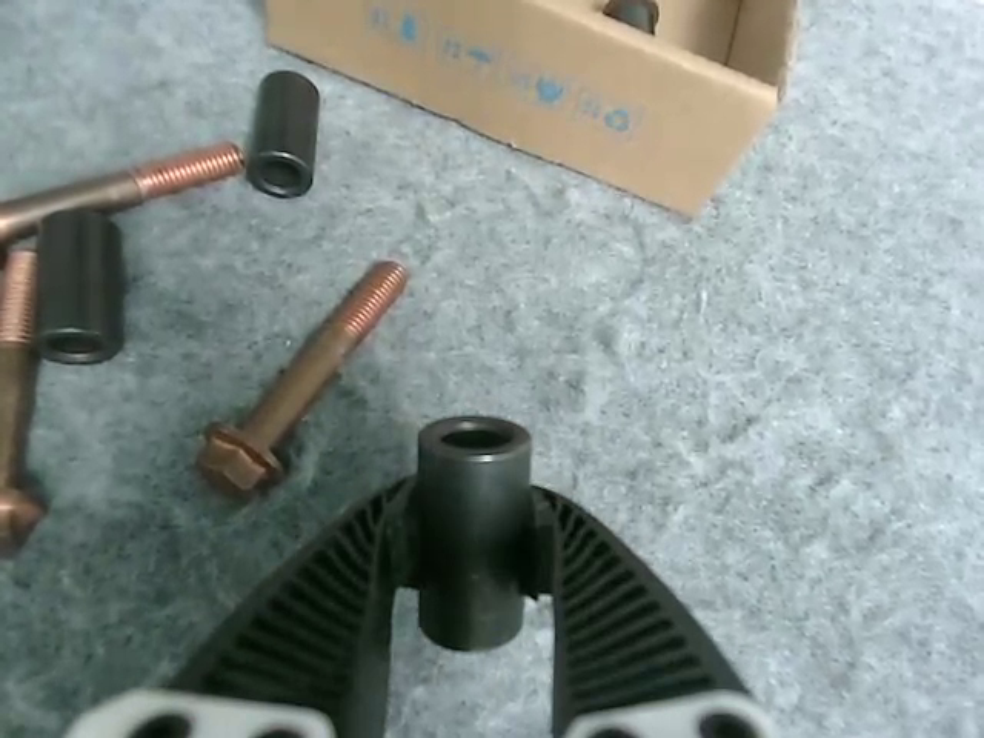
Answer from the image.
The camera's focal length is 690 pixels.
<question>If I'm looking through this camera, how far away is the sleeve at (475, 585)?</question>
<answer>116mm</answer>
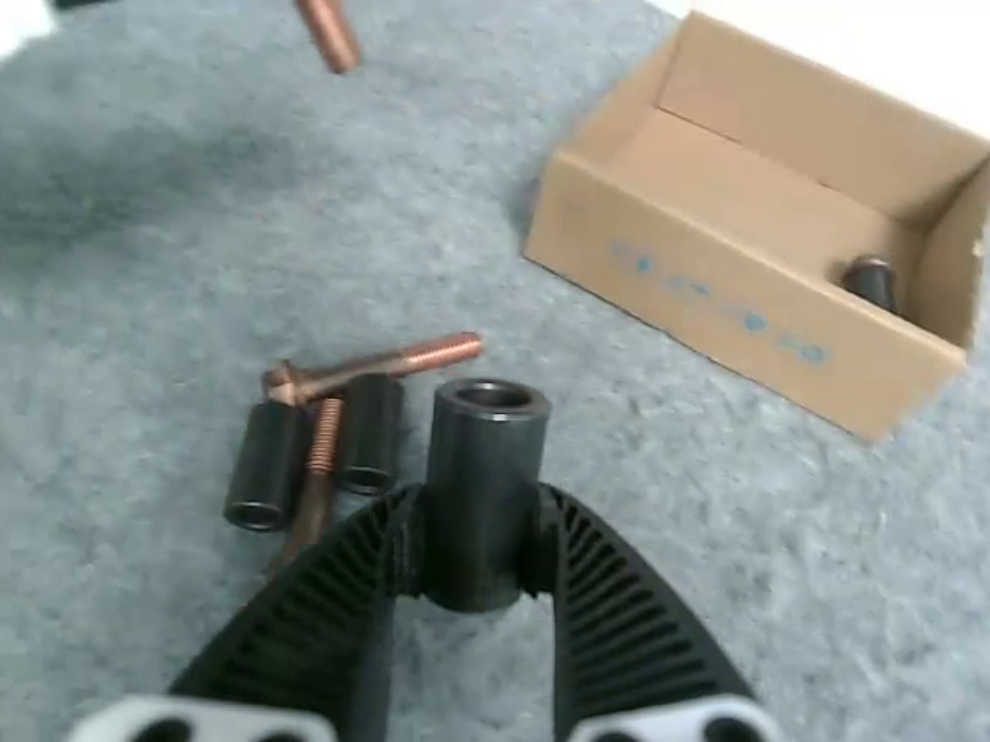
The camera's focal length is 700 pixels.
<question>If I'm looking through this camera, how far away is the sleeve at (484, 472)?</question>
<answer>110mm</answer>
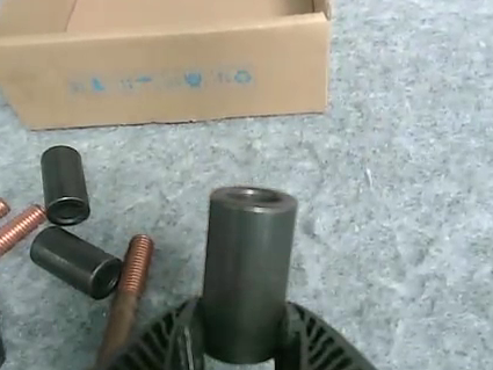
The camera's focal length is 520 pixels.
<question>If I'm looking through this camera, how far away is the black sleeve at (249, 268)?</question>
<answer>106mm</answer>
